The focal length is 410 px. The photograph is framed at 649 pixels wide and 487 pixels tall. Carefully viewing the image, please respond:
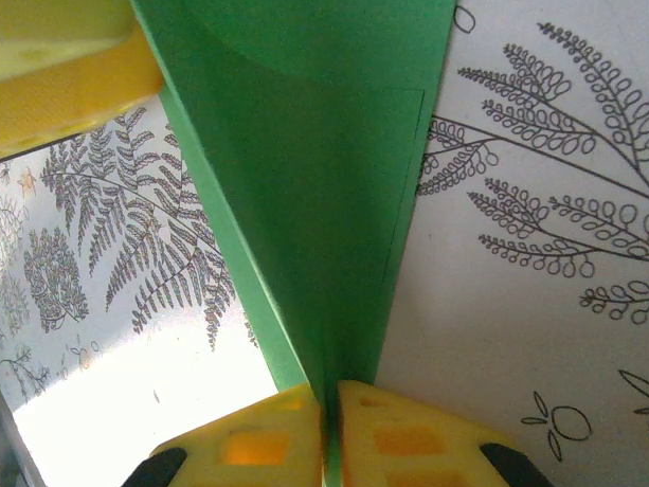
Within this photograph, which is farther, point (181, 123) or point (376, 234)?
point (181, 123)

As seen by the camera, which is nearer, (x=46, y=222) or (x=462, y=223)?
(x=462, y=223)

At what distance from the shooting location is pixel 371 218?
0.273 feet

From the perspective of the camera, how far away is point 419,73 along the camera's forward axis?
7.6 cm

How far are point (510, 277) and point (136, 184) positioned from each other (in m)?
0.125

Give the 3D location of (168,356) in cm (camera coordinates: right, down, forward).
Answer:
(-5.3, 3.8, 13.9)

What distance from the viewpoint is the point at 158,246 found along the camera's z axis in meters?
0.138

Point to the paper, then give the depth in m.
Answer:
(323, 202), 0.087 m

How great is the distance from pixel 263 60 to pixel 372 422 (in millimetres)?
75

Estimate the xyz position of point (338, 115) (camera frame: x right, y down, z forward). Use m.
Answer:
(0.003, -0.026, 0.084)

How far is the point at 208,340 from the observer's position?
12.5 cm

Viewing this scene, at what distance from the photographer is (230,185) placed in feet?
0.285

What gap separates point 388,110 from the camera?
0.259ft

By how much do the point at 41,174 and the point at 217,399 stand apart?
0.488 feet

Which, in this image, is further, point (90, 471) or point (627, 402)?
point (90, 471)

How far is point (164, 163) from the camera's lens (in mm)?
133

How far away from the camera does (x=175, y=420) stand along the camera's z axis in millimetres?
140

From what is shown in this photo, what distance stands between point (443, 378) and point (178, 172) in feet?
0.317
